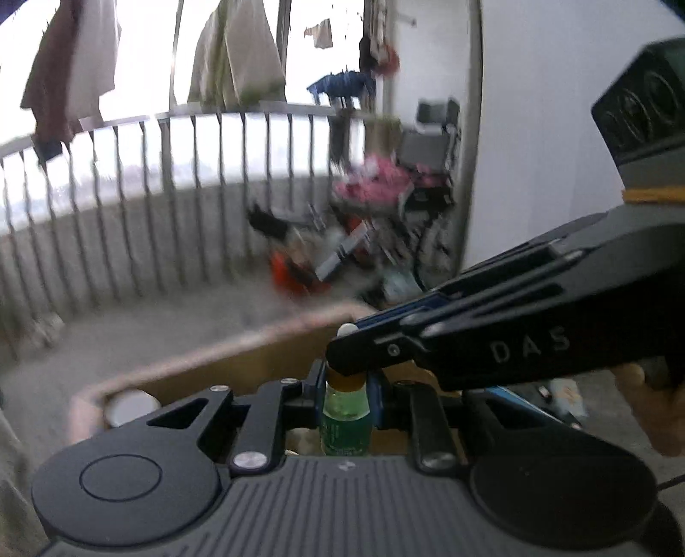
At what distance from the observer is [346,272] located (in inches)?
81.56

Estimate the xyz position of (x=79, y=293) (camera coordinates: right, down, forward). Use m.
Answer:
(-1.584, 0.016, 1.382)

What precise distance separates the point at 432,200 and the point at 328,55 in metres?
1.38

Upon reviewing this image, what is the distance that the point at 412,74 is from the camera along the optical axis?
1.83m

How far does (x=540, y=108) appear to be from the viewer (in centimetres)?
85.1

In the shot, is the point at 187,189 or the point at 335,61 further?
the point at 335,61

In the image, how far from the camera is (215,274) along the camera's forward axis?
6.277 feet

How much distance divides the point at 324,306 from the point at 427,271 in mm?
579

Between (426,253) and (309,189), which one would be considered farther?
(309,189)

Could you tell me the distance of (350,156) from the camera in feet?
6.85

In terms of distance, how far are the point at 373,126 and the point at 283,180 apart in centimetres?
75.7

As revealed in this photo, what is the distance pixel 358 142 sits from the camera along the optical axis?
6.880 ft

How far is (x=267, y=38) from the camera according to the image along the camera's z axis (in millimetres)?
1035

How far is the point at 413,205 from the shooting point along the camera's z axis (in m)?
1.43

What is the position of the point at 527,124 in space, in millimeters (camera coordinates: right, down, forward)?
(671, -622, 923)

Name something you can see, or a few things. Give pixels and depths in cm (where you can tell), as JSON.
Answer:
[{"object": "balcony railing", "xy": [171, 180], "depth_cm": 153.2}, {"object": "small green bottle", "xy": [346, 418]}]

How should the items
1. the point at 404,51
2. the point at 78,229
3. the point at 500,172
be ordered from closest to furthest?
the point at 500,172, the point at 78,229, the point at 404,51

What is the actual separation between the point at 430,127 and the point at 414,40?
0.73m
